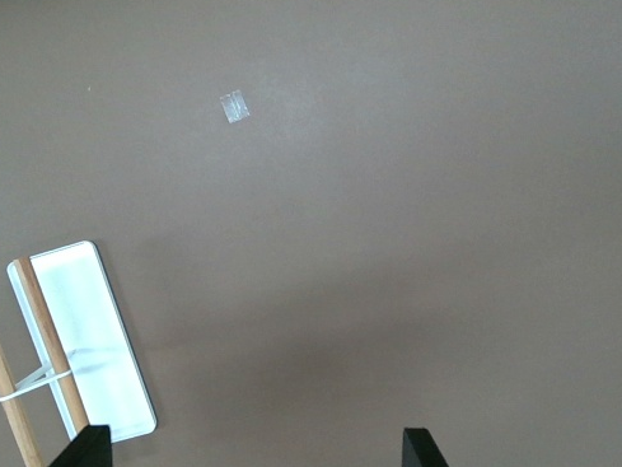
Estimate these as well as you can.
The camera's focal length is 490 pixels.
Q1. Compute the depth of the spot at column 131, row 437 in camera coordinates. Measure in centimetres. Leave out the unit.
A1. 57.6

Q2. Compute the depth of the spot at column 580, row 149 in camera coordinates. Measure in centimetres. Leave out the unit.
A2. 55.8

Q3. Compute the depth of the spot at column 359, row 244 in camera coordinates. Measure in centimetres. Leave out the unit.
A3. 56.3

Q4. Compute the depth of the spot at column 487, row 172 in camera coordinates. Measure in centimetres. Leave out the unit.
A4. 55.8

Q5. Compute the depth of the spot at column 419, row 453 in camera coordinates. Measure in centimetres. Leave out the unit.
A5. 13.0

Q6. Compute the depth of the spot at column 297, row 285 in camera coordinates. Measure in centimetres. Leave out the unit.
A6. 56.6

